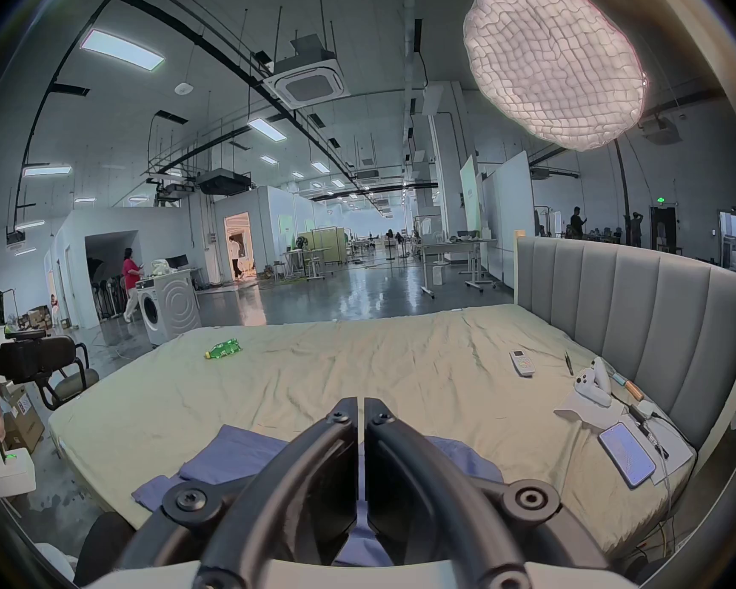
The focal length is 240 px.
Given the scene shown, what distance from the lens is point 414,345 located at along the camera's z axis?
86.7cm

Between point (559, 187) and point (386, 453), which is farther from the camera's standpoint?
point (559, 187)

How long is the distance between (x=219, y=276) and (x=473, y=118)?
31.110ft

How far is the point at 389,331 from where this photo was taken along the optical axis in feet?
3.38

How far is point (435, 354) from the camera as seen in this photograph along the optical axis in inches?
30.70

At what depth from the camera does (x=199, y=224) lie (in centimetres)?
635.4

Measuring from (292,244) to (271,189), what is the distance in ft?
6.36

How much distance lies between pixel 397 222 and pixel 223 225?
18.866 feet

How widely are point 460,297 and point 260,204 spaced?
6.51 meters

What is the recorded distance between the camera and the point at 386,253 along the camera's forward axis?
729.3 cm

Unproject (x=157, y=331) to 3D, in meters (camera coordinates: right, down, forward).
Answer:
(-2.526, 0.441, 2.147)

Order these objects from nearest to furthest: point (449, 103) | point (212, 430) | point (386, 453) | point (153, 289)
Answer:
point (386, 453)
point (212, 430)
point (153, 289)
point (449, 103)

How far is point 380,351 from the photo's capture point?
2.781 feet

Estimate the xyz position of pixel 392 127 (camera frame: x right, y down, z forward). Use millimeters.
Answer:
(835, -5488, 6717)

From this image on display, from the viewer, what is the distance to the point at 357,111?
19.686 feet

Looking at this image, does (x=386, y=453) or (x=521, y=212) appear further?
(x=521, y=212)

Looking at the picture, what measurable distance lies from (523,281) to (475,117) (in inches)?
284.65

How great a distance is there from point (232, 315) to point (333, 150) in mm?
6518

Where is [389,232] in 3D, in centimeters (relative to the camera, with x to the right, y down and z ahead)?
(66.0, -190.3, 720.9)

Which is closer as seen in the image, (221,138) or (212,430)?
(212,430)

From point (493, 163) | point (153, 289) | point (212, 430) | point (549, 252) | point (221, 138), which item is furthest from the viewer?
point (493, 163)

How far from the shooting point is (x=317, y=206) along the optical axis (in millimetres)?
7640

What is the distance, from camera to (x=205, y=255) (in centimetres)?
659.0
